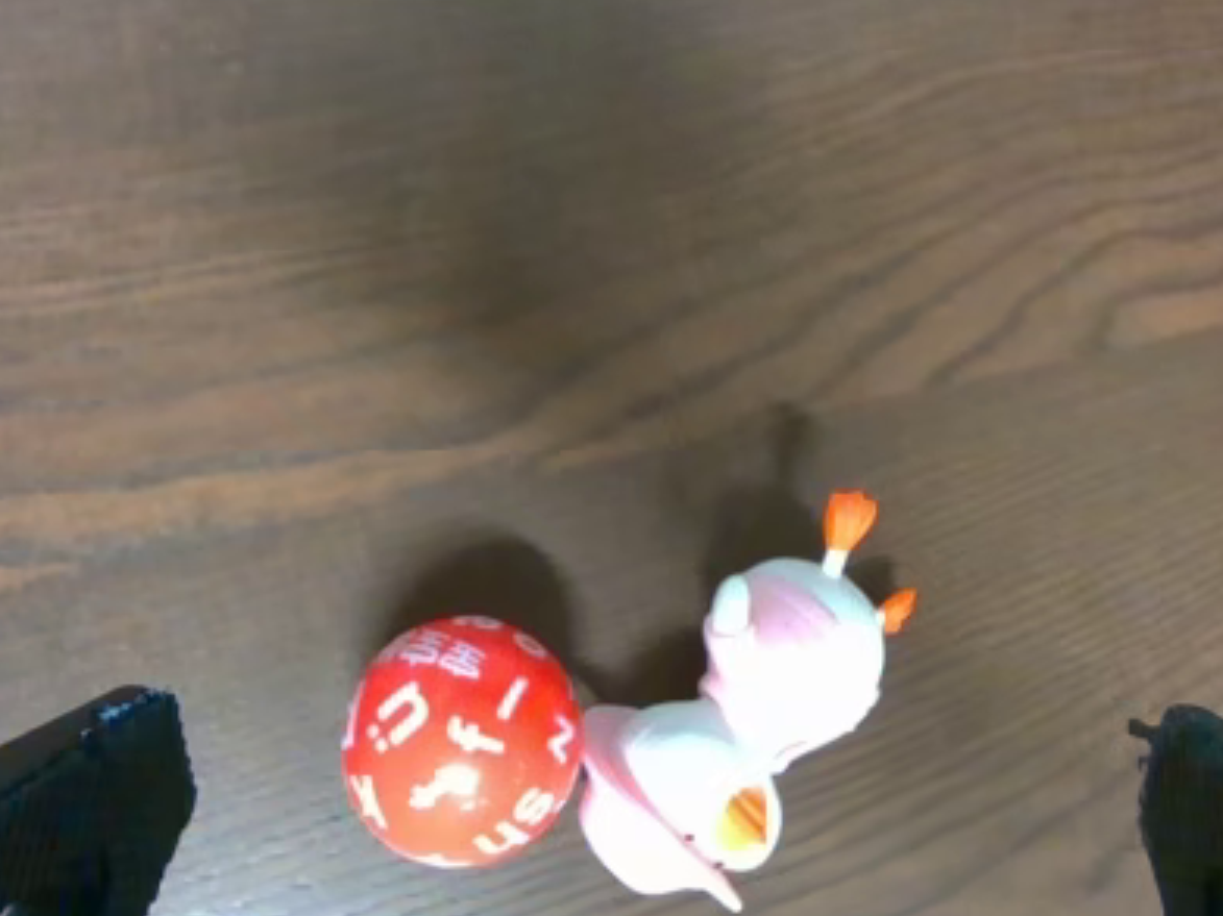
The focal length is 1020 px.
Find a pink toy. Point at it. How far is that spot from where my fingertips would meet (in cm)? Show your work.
Where the fingertips would meet: pixel (648, 781), depth ≈ 9.5 cm
Pink toy: pixel (683, 758), depth ≈ 27.5 cm
Forward = object depth − fingertip depth = 27.5 − 9.5 = 18.0 cm
Right of the fingertips ≈ 0.9 cm
Down from the fingertips ≈ 6.0 cm
Distance = √(forward² + right² + down²) = √(18.0² + 0.9² + 6.0²) = 19.0 cm
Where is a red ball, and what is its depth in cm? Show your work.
Pixel: (461, 745)
Opposite edges: (461, 617), (461, 864)
Span in the image = 864 − 617 = 247 px
True span ≈ 6.1 cm
Distance from the camera = focal length × true span ÷ span in the image = 1020 × 6.1 ÷ 247 = 25.2 cm
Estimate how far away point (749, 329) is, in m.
0.357
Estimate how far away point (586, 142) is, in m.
0.359
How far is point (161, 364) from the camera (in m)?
0.311
